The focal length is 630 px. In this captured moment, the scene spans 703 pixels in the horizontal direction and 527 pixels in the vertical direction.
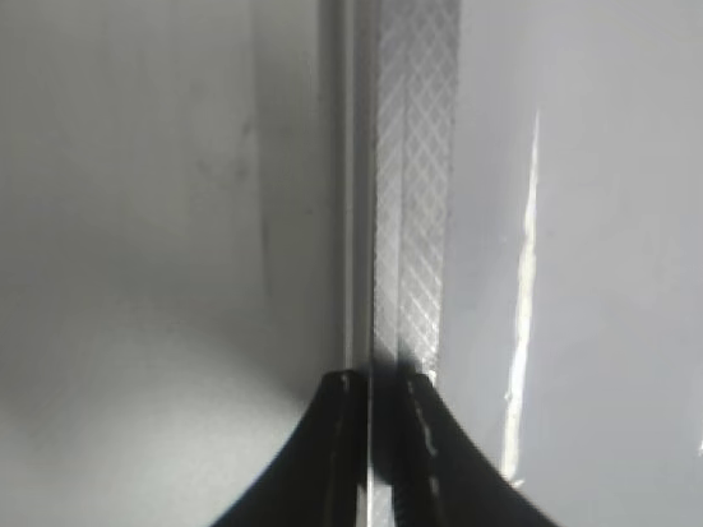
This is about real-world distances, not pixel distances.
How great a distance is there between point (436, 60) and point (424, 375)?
0.058 meters

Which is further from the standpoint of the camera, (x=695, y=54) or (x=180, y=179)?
(x=695, y=54)

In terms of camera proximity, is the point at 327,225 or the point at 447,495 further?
the point at 327,225

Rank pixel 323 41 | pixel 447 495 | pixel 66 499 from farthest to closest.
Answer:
pixel 66 499 → pixel 323 41 → pixel 447 495

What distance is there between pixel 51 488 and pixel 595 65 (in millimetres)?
133

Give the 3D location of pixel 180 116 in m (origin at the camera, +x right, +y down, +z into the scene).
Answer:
(-0.028, -0.024, 0.103)

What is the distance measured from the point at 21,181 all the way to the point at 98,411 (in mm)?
47

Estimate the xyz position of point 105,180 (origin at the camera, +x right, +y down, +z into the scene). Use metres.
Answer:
(-0.041, -0.014, 0.104)

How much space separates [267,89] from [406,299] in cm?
4.3

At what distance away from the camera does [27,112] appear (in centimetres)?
9.9

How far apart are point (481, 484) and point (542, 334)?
0.206 feet

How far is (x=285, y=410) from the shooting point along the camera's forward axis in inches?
5.14

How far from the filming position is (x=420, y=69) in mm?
104

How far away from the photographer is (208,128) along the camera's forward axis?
0.343 feet

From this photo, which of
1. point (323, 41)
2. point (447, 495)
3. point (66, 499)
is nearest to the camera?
point (447, 495)

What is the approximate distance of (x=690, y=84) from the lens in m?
0.129

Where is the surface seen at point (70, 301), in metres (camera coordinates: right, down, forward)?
(-0.050, 0.007, 0.112)

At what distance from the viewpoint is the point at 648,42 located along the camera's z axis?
122 millimetres

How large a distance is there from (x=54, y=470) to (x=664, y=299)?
13.5cm

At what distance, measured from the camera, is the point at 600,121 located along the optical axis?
0.125 metres

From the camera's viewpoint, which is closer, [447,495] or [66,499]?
[447,495]

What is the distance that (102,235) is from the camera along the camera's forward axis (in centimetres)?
10.7

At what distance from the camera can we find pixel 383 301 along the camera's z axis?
0.111 m
